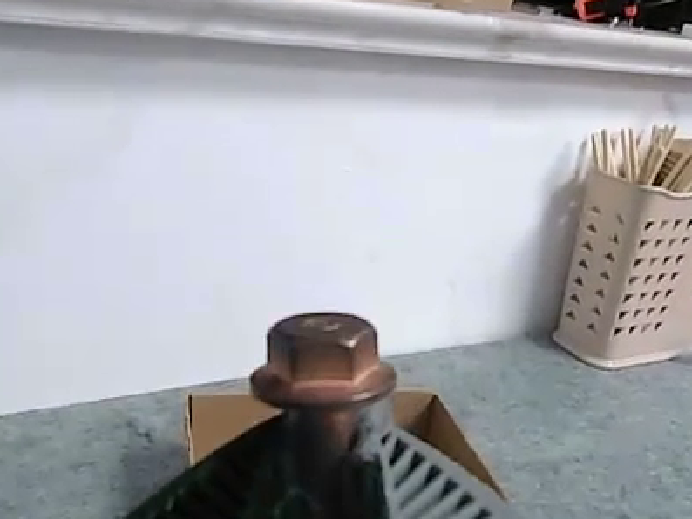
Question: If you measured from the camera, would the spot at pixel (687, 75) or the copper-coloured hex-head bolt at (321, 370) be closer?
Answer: Should be the copper-coloured hex-head bolt at (321, 370).

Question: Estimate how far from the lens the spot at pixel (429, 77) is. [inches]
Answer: Estimated at 22.5 inches.

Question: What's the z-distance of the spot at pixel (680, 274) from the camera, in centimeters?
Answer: 66.2 centimeters.

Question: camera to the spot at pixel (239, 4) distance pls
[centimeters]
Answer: Roughly 46.0 centimeters from the viewpoint.

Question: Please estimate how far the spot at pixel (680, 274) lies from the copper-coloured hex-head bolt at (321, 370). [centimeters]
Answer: It's about 62.2 centimeters.

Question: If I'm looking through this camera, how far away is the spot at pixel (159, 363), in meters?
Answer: 0.546 meters or so.

